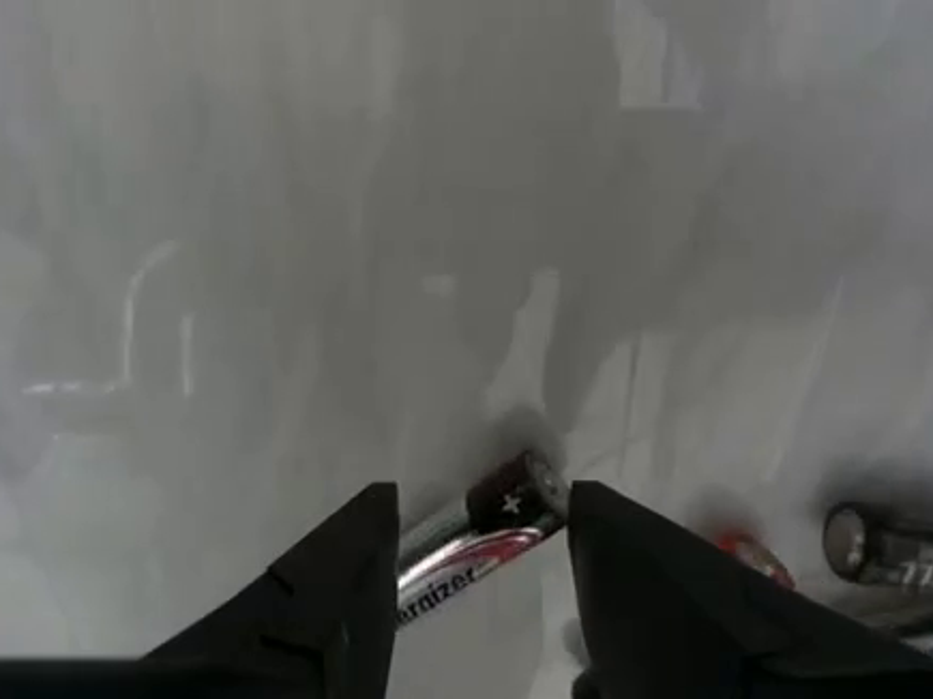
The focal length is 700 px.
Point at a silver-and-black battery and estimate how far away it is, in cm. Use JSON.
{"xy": [472, 545], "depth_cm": 11.7}
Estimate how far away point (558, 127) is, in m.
0.09
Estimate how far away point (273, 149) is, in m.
0.10
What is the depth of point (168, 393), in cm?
12.1
